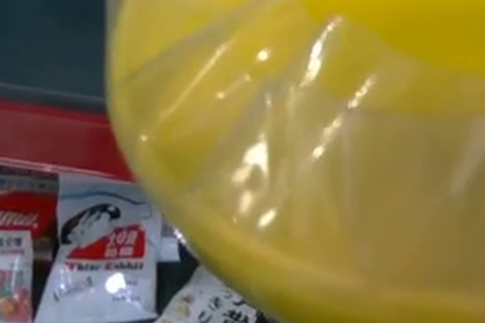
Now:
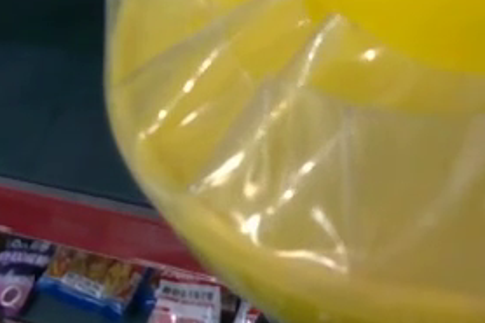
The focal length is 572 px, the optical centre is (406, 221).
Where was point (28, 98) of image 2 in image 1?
out of view
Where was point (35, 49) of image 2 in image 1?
out of view
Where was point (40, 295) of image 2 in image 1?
out of view
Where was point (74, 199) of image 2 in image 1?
out of view
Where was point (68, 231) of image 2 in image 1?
out of view
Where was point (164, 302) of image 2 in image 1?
out of view
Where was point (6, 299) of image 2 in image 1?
out of view
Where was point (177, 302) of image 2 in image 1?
out of view
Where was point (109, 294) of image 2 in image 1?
out of view
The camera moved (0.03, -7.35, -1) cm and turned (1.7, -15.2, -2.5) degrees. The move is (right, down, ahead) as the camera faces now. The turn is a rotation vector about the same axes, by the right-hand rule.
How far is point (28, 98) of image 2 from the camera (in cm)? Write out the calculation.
Match in image 1: out of view, so can't triangulate
Estimated depth: about 48.8 cm
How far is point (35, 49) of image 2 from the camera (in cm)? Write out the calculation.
Match in image 1: out of view, so can't triangulate
Estimated depth: about 53.2 cm
